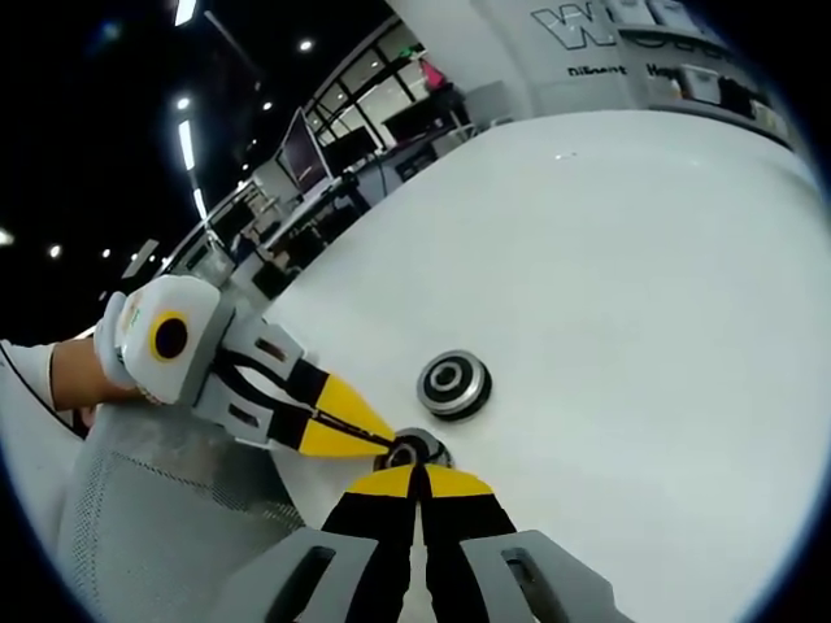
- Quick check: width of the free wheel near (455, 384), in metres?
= 0.040
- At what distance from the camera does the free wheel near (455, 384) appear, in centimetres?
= 14.8
